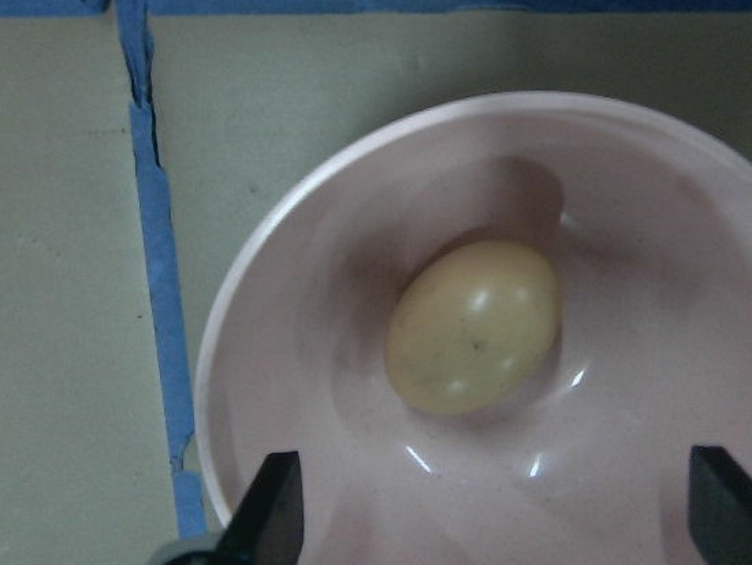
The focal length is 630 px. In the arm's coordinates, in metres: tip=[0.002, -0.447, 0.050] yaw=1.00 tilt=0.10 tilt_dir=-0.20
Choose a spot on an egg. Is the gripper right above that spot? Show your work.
Egg: at (475, 322)
Spot straight below the gripper: (472, 370)
Offset right in the image ≈ -0.002 m
Offset up in the image ≈ 0.031 m
Image right, in the arm's axes = (cos(yaw), sin(yaw)) = (cos(1.00), sin(1.00)) = (0.540, 0.841)
Image up, in the arm's axes = (-sin(yaw), cos(yaw)) = (-0.841, 0.540)
Move = offset right * image right + offset up * image up = -0.002 * (0.540, 0.841) + 0.031 * (-0.841, 0.540) = (-0.027, 0.015) m
New position = tip + move = (0.002, -0.447) + (-0.027, 0.015) = (-0.025, -0.432) m
Distance to move = sqrt((-0.027)^2 + 0.015^2) = 0.031 m
Lined up (within 0.02 m)? 0.031 >= 0.02, so no
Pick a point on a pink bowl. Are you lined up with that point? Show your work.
Pink bowl: at (706, 335)
Spot straight below the gripper: (472, 370)
Offset right in the image ≈ 0.064 m
Offset up in the image ≈ 0.024 m
Image right, in the arm's axes = (cos(yaw), sin(yaw)) = (cos(1.00), sin(1.00)) = (0.540, 0.841)
Image up, in the arm's axes = (-sin(yaw), cos(yaw)) = (-0.841, 0.540)
Move = offset right * image right + offset up * image up = 0.064 * (0.540, 0.841) + 0.024 * (-0.841, 0.540) = (0.014, 0.067) m
New position = tip + move = (0.002, -0.447) + (0.014, 0.067) = (0.016, -0.380) m
Distance to move = sqrt(0.014^2 + 0.067^2) = 0.068 m
Lined up (within 0.02 m)? 0.068 >= 0.02, so no
